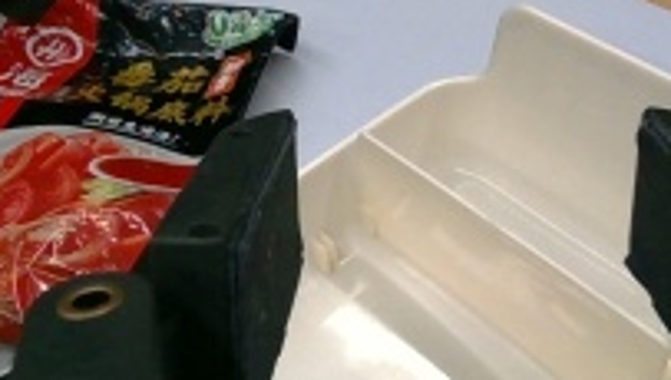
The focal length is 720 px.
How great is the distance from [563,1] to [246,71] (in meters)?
0.20

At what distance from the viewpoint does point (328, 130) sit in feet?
1.15

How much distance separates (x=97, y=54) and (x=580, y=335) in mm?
273

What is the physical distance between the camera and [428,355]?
26.7 cm

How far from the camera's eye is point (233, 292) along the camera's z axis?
2.85 inches

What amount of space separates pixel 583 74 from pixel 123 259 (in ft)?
0.58

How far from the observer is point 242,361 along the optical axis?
76 millimetres

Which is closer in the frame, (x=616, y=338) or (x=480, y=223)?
(x=616, y=338)

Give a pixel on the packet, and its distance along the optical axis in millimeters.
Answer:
(38, 176), 291 millimeters

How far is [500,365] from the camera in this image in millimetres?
261

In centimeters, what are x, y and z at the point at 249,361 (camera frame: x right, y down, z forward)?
(-0.8, 1.7, 7.7)

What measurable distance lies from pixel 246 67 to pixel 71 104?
81mm

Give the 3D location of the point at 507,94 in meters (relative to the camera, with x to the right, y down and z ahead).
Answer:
(0.069, -0.038, 0.281)

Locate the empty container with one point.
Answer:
(484, 213)

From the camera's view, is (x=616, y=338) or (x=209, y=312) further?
(x=616, y=338)

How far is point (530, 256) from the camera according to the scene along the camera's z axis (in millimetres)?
225

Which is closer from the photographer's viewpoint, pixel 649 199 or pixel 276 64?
pixel 649 199

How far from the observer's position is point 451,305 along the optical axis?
278 millimetres

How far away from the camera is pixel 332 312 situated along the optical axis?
282 mm
